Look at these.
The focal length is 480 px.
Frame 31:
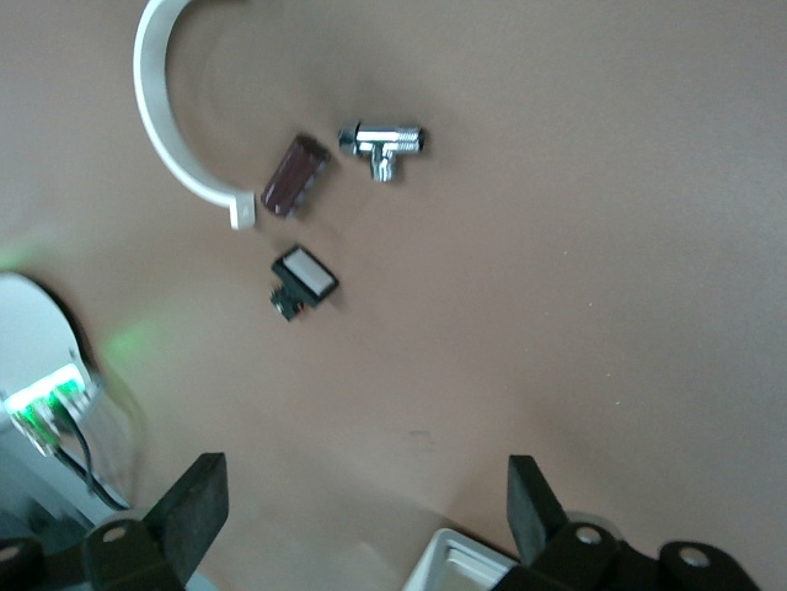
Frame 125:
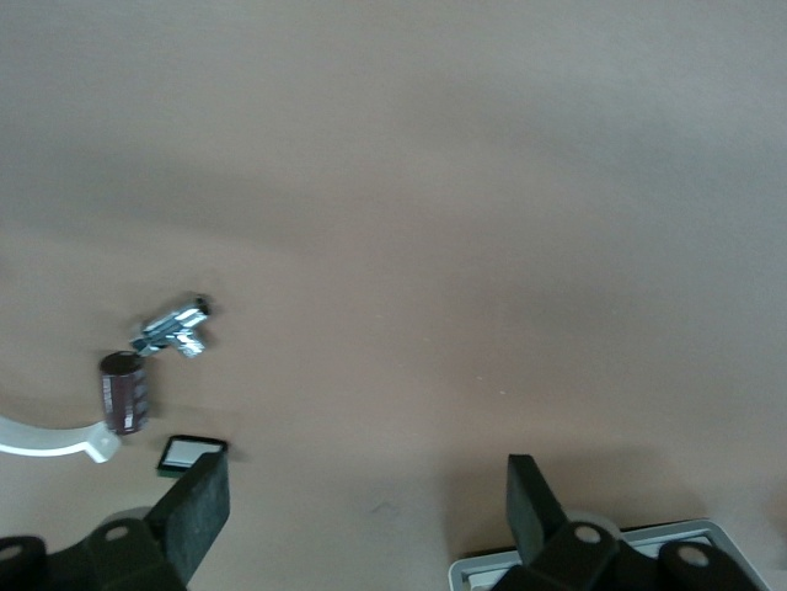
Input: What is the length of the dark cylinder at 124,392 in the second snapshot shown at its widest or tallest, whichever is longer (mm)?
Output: 66
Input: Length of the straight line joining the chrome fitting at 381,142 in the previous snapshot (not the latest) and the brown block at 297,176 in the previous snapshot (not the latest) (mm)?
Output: 71
